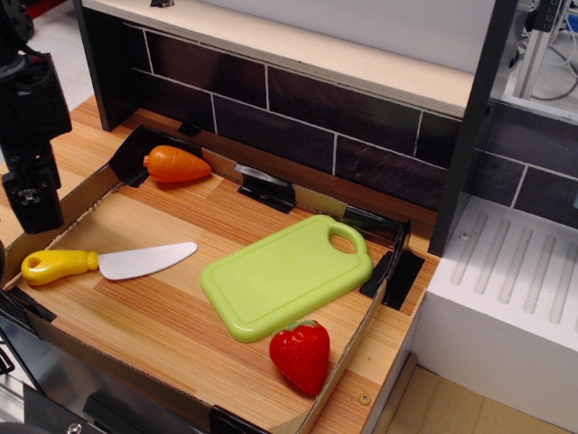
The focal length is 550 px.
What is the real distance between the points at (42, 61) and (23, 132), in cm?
4.7
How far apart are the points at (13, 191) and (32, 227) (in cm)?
3.7
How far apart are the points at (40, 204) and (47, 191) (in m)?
0.02
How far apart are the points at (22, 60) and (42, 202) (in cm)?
9.2
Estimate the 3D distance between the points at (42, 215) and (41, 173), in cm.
3.8
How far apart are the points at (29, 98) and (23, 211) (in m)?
0.07
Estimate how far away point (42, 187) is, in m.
0.35
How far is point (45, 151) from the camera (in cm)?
41.1
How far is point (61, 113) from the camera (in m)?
0.36
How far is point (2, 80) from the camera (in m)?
0.33
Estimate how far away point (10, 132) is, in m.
0.35
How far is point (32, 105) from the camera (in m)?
0.35
